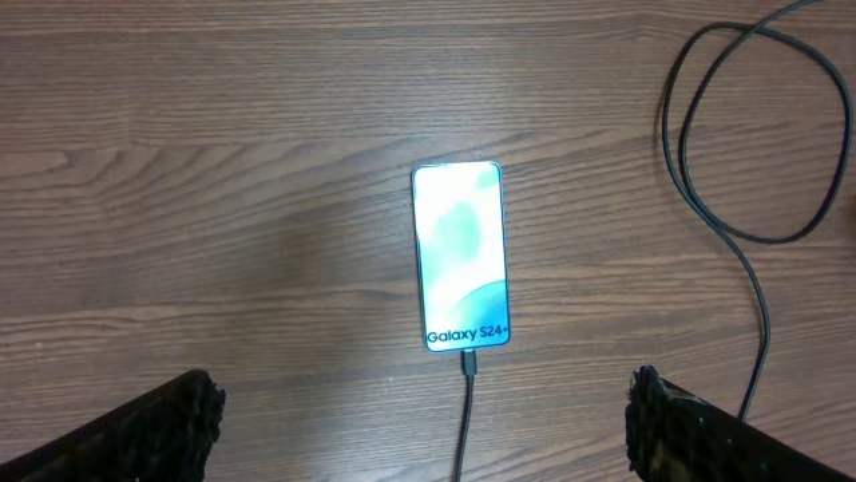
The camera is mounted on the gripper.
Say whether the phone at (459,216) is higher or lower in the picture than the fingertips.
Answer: Higher
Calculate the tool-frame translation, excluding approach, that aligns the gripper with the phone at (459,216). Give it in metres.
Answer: 0.026 m right; 0.070 m down
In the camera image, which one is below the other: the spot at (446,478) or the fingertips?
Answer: The spot at (446,478)
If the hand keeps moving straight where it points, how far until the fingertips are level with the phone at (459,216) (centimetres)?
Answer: Approx. 26.8 cm
